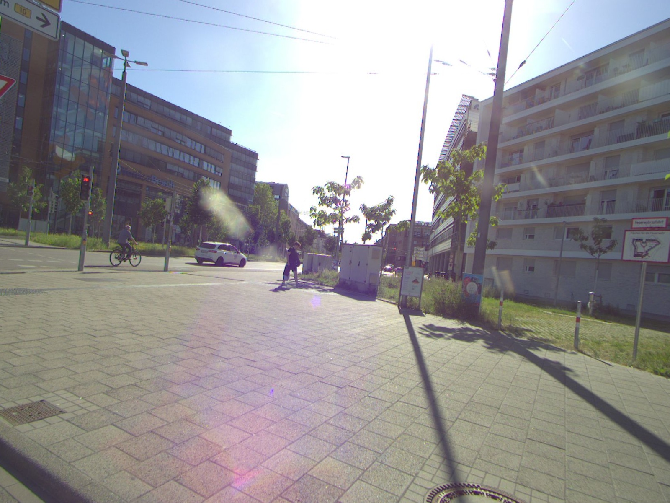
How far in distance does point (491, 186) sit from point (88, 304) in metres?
10.6

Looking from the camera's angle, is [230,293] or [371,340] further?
[230,293]

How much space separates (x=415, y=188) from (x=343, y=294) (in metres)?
4.61

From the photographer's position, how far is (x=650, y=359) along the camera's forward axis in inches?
314

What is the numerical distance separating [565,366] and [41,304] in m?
9.06

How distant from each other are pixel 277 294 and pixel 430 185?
680 cm

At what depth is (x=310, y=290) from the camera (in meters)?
15.7

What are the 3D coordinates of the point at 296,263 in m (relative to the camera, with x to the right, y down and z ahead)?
(-1.51, 0.45, 16.10)

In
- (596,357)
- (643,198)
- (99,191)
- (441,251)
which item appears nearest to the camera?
(596,357)

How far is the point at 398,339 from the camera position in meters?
7.53

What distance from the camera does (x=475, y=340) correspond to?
8.37 meters

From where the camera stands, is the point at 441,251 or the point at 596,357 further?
the point at 441,251

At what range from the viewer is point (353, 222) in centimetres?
2314

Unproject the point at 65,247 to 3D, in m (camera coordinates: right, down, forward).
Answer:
(-16.62, -0.25, 24.82)

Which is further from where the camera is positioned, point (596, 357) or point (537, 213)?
point (537, 213)

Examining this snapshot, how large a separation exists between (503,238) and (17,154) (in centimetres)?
6590

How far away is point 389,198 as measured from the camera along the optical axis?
104ft

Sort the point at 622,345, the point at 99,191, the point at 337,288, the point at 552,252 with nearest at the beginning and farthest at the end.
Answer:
the point at 622,345 < the point at 337,288 < the point at 552,252 < the point at 99,191

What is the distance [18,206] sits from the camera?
155 feet

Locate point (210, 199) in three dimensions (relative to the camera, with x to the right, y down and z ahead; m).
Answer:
(-10.65, -4.24, 34.80)

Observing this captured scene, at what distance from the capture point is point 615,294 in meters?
34.1

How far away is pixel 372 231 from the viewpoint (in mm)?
32506

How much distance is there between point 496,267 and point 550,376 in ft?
140
